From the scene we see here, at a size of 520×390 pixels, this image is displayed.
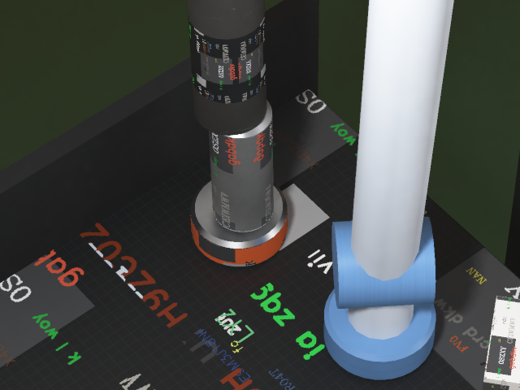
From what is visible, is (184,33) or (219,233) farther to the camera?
(184,33)

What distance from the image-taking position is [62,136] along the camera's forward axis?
1.75 m

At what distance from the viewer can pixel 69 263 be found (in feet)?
5.95

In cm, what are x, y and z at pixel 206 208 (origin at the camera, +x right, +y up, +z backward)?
(-4.6, -1.2, -180.4)

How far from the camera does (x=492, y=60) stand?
2.93 m

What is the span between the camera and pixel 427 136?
1460 mm

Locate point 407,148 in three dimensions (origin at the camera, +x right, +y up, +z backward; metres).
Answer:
(0.104, 0.033, -1.460)

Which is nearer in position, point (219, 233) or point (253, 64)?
point (253, 64)

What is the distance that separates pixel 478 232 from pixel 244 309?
1.01 meters

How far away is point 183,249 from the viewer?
5.973 feet

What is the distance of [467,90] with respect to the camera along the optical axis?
289.9 cm

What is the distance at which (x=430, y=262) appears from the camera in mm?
1643

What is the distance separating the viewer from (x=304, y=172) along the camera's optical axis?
1872 millimetres

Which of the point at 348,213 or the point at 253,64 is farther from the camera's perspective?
the point at 348,213

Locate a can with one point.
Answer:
(243, 176)

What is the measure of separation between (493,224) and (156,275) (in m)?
1.03

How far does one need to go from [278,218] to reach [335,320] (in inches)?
4.64

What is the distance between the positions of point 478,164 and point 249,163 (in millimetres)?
1148
